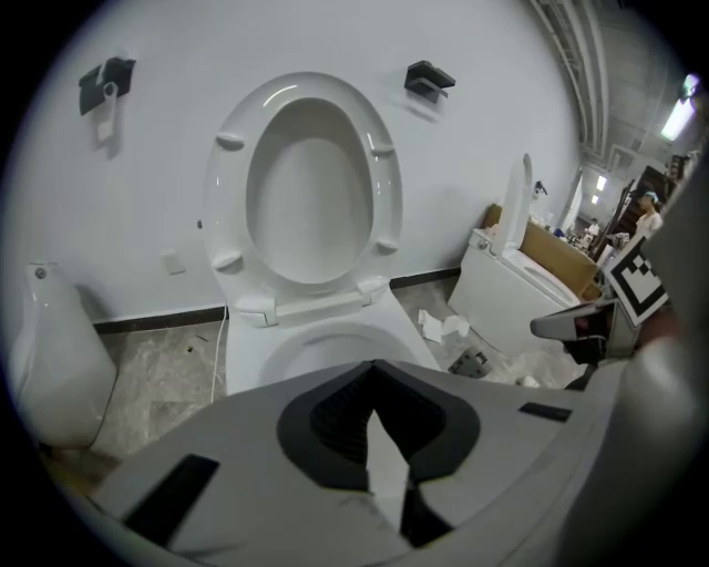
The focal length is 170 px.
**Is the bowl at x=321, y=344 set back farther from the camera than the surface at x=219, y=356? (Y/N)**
N

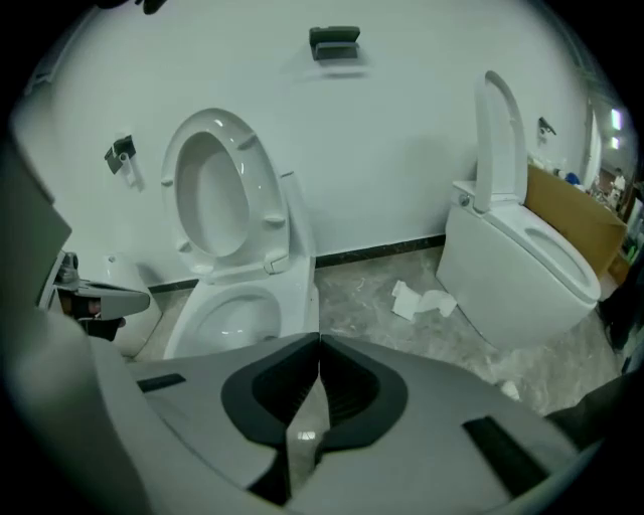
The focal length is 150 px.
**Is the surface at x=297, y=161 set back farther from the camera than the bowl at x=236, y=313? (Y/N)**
Y

